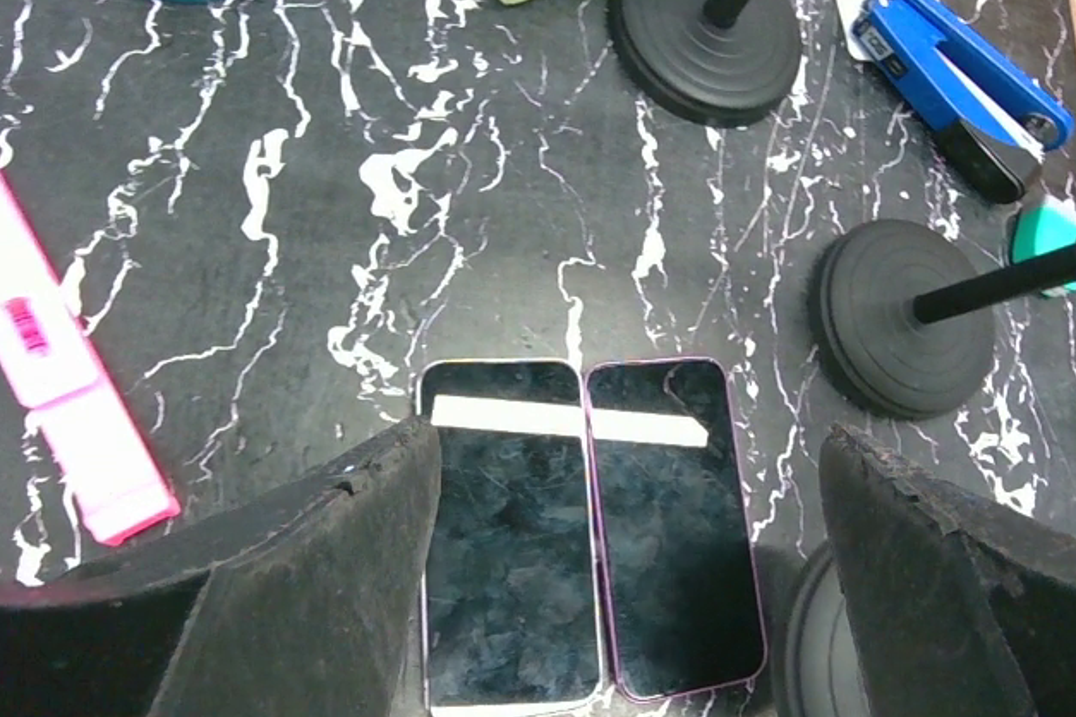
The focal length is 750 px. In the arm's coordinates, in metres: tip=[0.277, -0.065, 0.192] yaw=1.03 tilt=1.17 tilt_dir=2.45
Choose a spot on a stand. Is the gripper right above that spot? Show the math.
Stand: pixel (699, 16)
Going straight down, the gripper lands at: (489, 496)
Gap right in the picture ≈ 0.094 m
Gap up in the picture ≈ 0.253 m
Picture right, in the arm's axes = (cos(yaw), sin(yaw)) = (cos(1.03), sin(1.03)) = (0.515, 0.857)
Picture up, in the arm's axes = (-sin(yaw), cos(yaw)) = (-0.857, 0.515)
Move = gap right * picture right + gap up * picture up = 0.094 * (0.515, 0.857) + 0.253 * (-0.857, 0.515) = (-0.168, 0.211) m
Goal = tip + move = (0.277, -0.065) + (-0.168, 0.211) = (0.109, 0.146) m
Distance to move = sqrt((-0.168)^2 + 0.211^2) = 0.270 m
Lined up (within 0.02 m)? 0.270 >= 0.02, so no
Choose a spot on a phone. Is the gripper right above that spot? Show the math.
Phone: pixel (685, 614)
Going straight down, the gripper lands at: (489, 496)
Gap right in the picture ≈ 0.089 m
Gap up in the picture ≈ -0.048 m
Picture right, in the arm's axes = (cos(yaw), sin(yaw)) = (cos(1.03), sin(1.03)) = (0.515, 0.857)
Picture up, in the arm's axes = (-sin(yaw), cos(yaw)) = (-0.857, 0.515)
Move = gap right * picture right + gap up * picture up = 0.089 * (0.515, 0.857) + (-0.048) * (-0.857, 0.515) = (0.087, 0.052) m
Goal = tip + move = (0.277, -0.065) + (0.087, 0.052) = (0.364, -0.013) m
Distance to move = sqrt(0.087^2 + 0.052^2) = 0.101 m
Lined up (within 0.02 m)? 0.101 >= 0.02, so no
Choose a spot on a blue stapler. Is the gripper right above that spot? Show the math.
Blue stapler: pixel (992, 117)
Going straight down, the gripper lands at: (489, 496)
Gap right in the picture ≈ 0.280 m
Gap up in the picture ≈ 0.228 m
Picture right, in the arm's axes = (cos(yaw), sin(yaw)) = (cos(1.03), sin(1.03)) = (0.515, 0.857)
Picture up, in the arm's axes = (-sin(yaw), cos(yaw)) = (-0.857, 0.515)
Move = gap right * picture right + gap up * picture up = 0.280 * (0.515, 0.857) + 0.228 * (-0.857, 0.515) = (-0.051, 0.357) m
Goal = tip + move = (0.277, -0.065) + (-0.051, 0.357) = (0.226, 0.292) m
Distance to move = sqrt((-0.051)^2 + 0.357^2) = 0.361 m
Lined up (within 0.02 m)? 0.361 >= 0.02, so no
